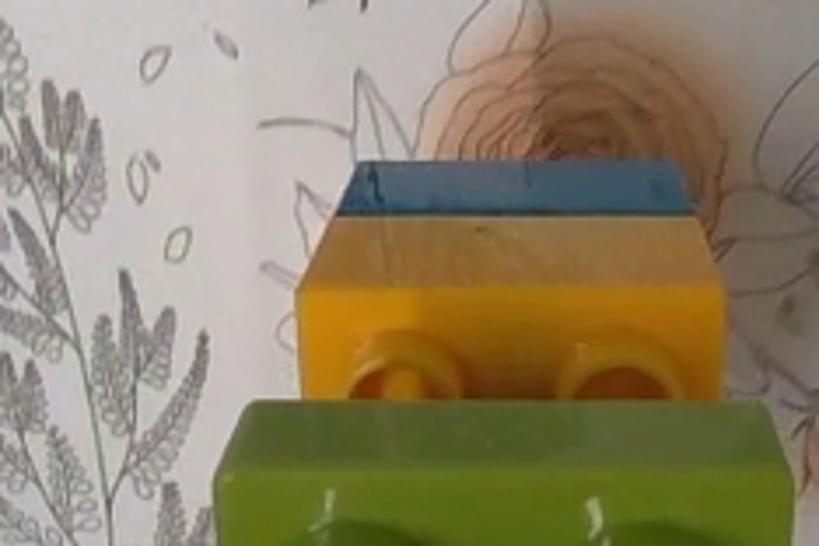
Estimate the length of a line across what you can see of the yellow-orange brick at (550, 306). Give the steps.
Physical size ≈ 3.2 cm
Endpoints: (299, 306), (726, 306)
Size in the image = 726 − 299 = 427 px
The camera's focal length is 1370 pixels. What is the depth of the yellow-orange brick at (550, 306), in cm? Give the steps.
Distance from the camera = focal length × physical size ÷ size in the image = 1370 × 3.2 ÷ 427 = 10.3 cm
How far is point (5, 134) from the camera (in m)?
0.179
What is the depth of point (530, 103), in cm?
17.5
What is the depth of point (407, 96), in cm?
17.5
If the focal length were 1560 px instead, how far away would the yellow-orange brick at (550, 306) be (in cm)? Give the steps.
Distance from the camera = focal length × physical size ÷ size in the image = 1560 × 3.2 ÷ 427 = 11.7 cm
